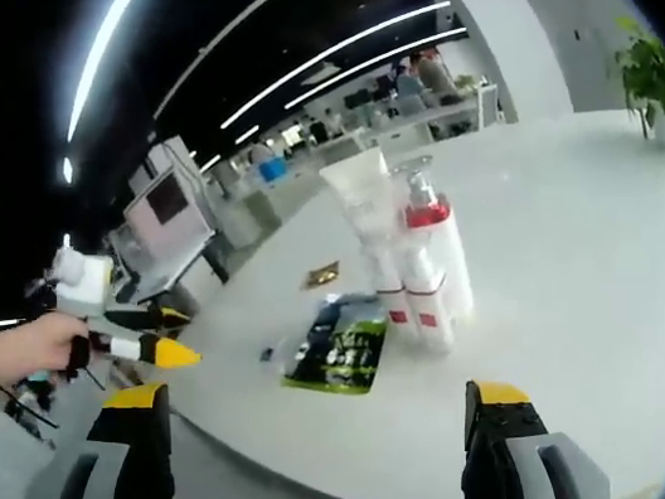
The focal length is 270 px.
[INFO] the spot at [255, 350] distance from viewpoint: 373 millimeters
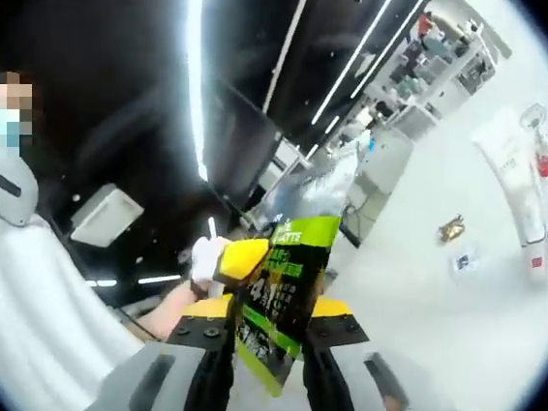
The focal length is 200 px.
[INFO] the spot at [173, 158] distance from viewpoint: 2769 millimeters
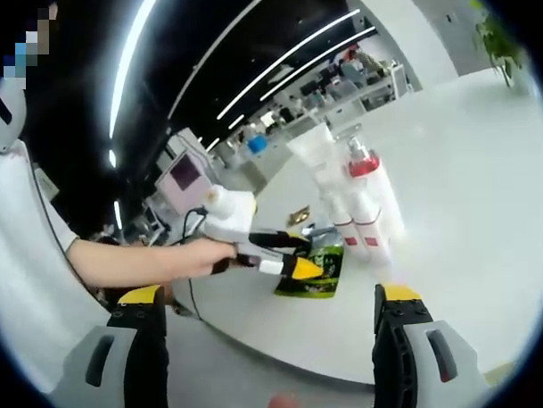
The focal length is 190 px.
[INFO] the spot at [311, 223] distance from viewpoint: 415 millimeters
